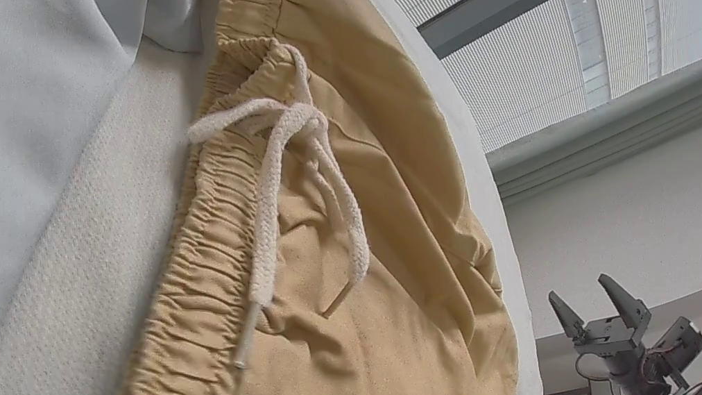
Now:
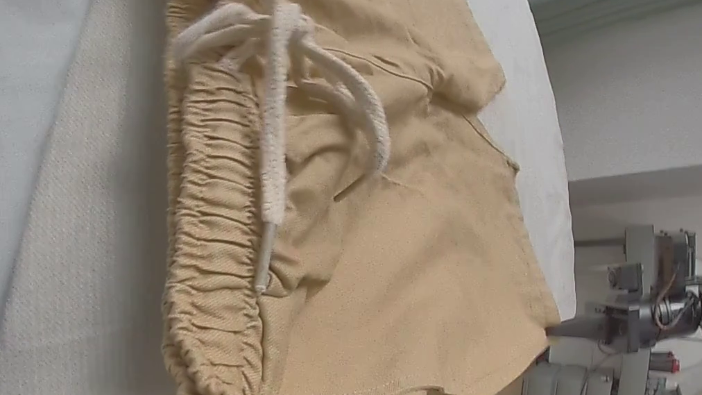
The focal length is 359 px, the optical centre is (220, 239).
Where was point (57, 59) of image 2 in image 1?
out of view
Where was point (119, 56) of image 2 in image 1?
out of view
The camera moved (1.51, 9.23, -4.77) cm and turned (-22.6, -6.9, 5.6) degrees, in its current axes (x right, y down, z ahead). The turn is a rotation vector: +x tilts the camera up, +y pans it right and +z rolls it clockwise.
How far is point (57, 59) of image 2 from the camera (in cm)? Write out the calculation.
Match in image 1: out of view, so can't triangulate
Estimated depth ≈ 12.4 cm
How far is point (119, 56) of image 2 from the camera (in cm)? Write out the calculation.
Match in image 1: out of view, so can't triangulate
Estimated depth ≈ 14.3 cm
